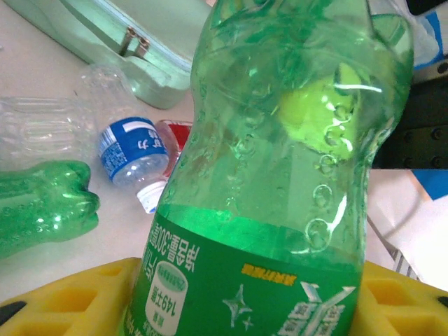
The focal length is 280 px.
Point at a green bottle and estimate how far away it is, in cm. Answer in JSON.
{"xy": [47, 203], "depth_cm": 18.0}
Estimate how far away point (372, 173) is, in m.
0.69
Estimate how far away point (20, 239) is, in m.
0.17
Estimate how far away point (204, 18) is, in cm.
43.7
